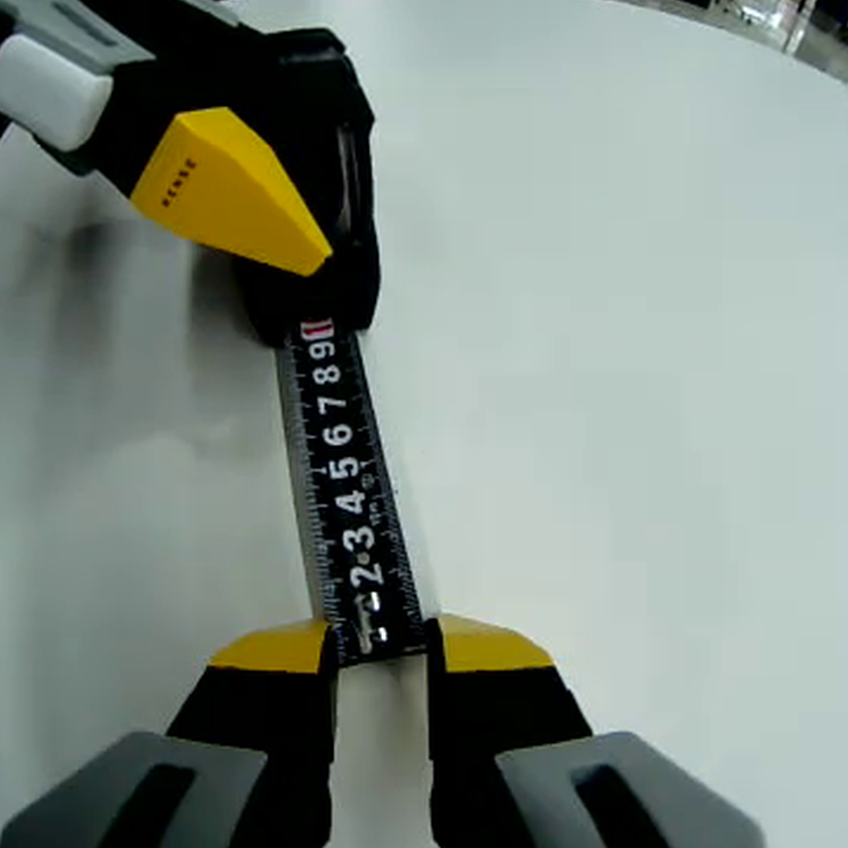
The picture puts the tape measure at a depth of twelve centimetres.
